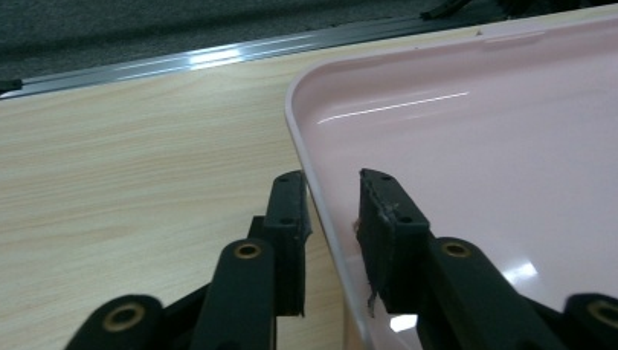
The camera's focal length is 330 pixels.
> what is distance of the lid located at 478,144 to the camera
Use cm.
20.1 cm
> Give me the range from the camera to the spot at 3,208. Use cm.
19.2 cm
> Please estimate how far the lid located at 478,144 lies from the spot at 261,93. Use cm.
15.0 cm
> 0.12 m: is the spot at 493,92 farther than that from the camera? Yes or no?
Yes
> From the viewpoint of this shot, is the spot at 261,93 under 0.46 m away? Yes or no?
Yes
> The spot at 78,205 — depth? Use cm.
19.7 cm
